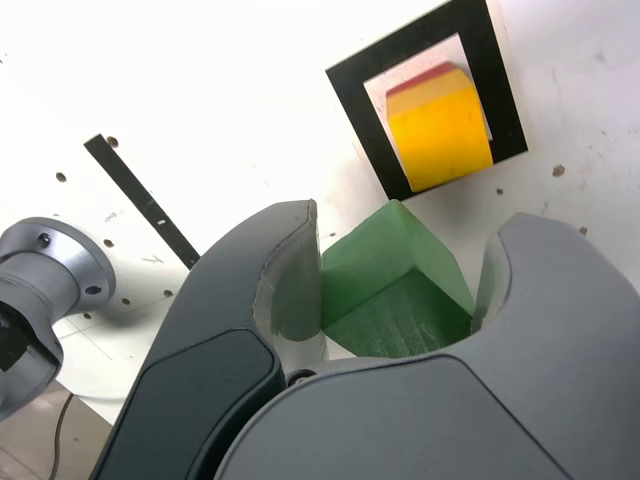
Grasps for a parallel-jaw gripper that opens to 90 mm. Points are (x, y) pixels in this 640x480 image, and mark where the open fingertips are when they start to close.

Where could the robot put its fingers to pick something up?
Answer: [[377, 145], [494, 101]]

